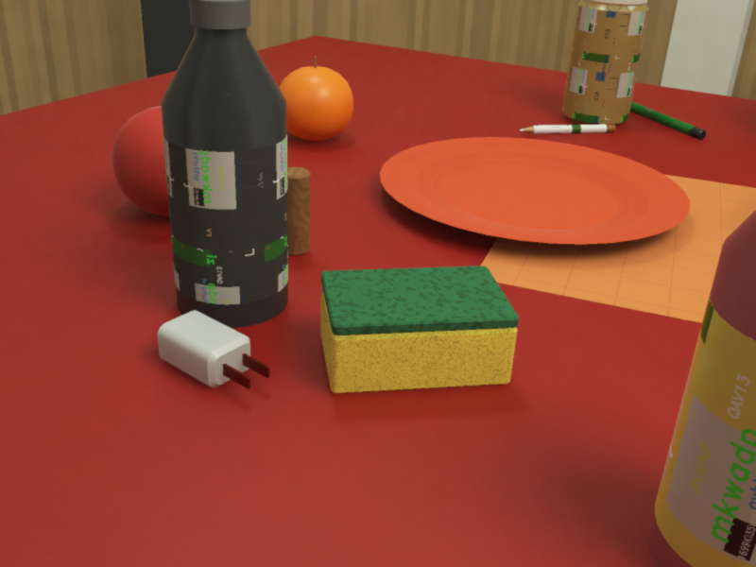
Query: how long is the plug actually, not in the image
Roughly is fine. Spell it out.
Result: five centimetres
Query: How wide is the plug from the gripper's point of view? Roughly is fine. Spell it out.
Result: three centimetres
Query: Find the depth of the bottle at (227,172). Roughly is fine. Spell it out.
Result: forty-one centimetres
Query: Of the plug and the pen at (668,121), which one is farther from the camera?
Result: the pen
Query: Estimate, in the real 3D scene, the distance from the bottle at (227,172) to the plug at (208,350). Roughly is fine. Spell it out.
Result: nine centimetres
